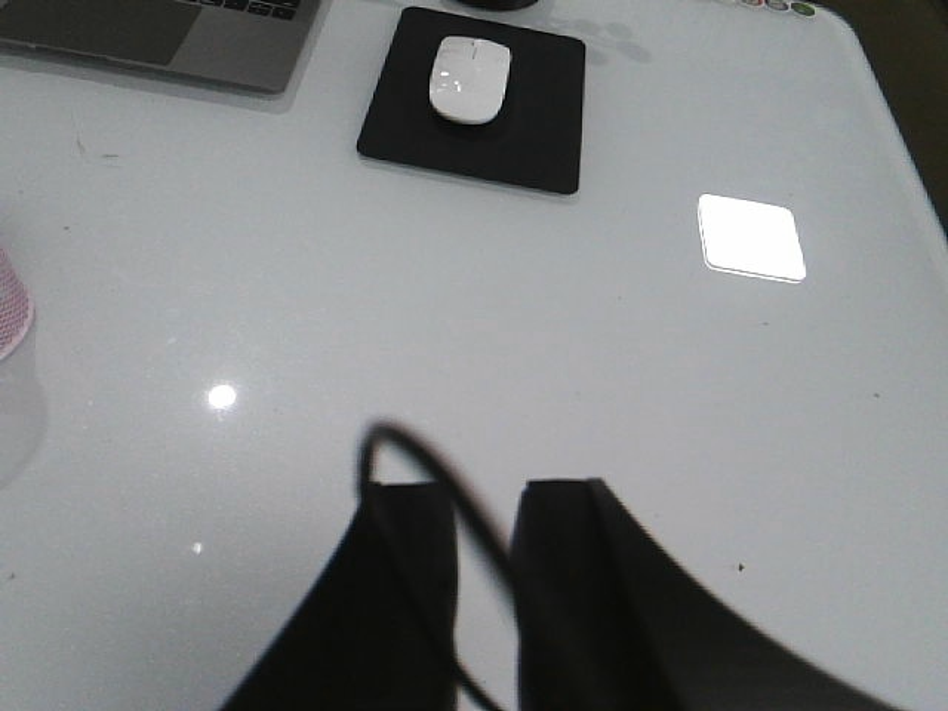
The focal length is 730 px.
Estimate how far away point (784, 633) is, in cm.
36.0
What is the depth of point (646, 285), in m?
0.488
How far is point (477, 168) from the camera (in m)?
0.532
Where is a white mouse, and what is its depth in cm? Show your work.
Location: (471, 67)
Endpoints: (432, 74), (505, 87)
Size in pixels = √((505 − 432)² + (87 − 74)²) = 74 px
Actual size ≈ 5.7 cm
Depth = focal length × actual size ÷ size in pixels = 730 × 5.7 ÷ 74 = 56.2 cm
